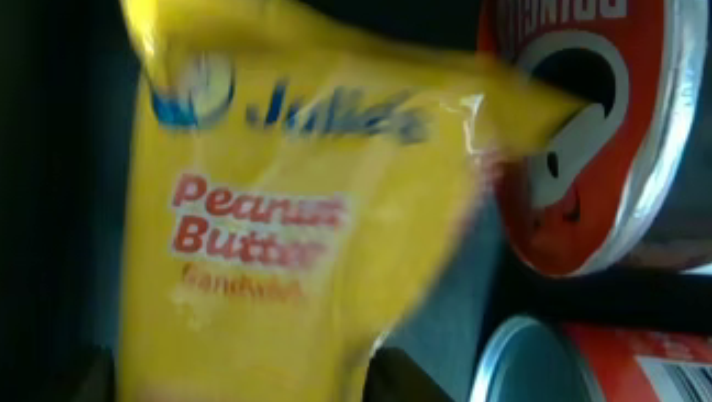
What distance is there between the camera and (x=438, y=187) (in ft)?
0.273

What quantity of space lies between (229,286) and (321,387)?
0.051 ft

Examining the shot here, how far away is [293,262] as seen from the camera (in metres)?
0.079

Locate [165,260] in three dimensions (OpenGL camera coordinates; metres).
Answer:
(-0.021, -0.007, -0.078)

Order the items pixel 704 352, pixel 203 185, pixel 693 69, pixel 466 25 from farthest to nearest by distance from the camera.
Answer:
pixel 466 25 > pixel 704 352 > pixel 693 69 > pixel 203 185

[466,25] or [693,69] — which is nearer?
[693,69]

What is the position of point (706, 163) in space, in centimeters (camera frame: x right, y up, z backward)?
(4.5, 0.5, -10.2)

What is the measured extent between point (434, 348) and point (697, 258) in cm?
6.8

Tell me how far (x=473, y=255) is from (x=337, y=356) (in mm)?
88

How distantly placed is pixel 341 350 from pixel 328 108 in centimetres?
2.7

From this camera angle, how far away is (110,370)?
8.7 centimetres

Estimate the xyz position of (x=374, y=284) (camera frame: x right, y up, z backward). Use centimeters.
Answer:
(0.2, -0.9, -8.3)

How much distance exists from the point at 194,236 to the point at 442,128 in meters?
0.030

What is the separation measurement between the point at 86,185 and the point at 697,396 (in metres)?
0.118

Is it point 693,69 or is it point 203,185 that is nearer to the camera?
point 203,185

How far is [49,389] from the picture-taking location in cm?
7.6

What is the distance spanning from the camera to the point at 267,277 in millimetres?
79

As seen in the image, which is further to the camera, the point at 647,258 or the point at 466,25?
the point at 466,25

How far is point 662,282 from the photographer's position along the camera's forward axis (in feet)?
0.554

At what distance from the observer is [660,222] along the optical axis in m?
0.107

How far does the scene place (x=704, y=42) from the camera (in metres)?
0.097

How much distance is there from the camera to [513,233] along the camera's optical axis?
13.8cm

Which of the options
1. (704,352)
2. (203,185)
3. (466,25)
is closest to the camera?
(203,185)
